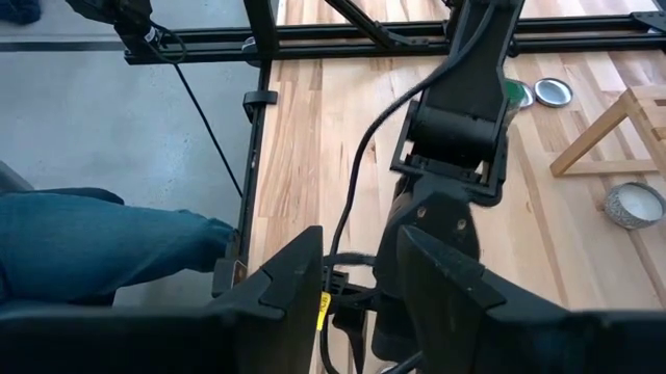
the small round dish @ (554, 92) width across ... 0.062 meters
